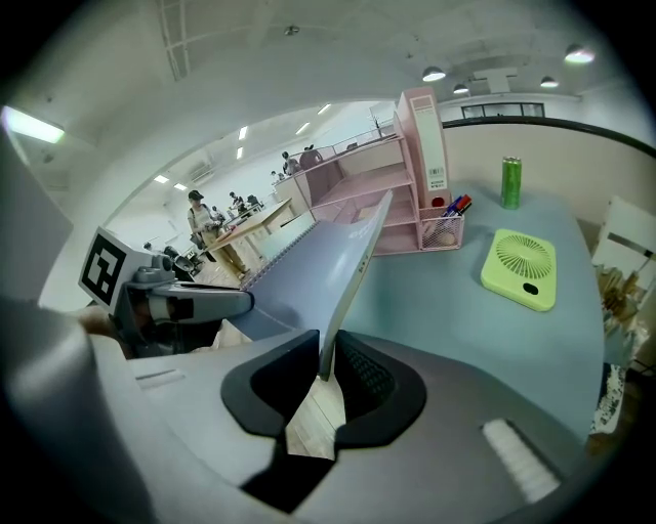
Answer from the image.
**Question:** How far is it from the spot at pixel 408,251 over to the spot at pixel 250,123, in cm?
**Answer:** Roughly 307 centimetres.

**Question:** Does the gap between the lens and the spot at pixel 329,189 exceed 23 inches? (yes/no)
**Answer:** No

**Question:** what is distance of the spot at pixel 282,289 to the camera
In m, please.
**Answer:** 0.16 metres or so.

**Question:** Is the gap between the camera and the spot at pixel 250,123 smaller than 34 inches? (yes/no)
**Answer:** No

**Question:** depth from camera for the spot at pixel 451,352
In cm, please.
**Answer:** 16 centimetres or so.

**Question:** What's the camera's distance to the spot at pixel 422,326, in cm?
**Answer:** Maybe 21 centimetres.

